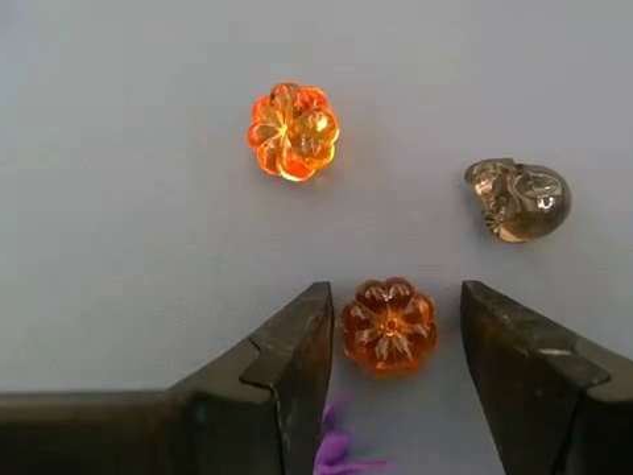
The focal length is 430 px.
A horizontal line sweeps up the photo from the bottom edge. Which of the orange pumpkin or the grey skull does it touch first? the orange pumpkin
Which sits closer to the frame's left border: the orange pumpkin or the grey skull? the orange pumpkin
If a loop walks image rows from top to bottom, which of the orange pumpkin or the grey skull does it hit first? the grey skull
Which direction, left or right, in the image should the orange pumpkin be carried to place it onto the grey skull? right
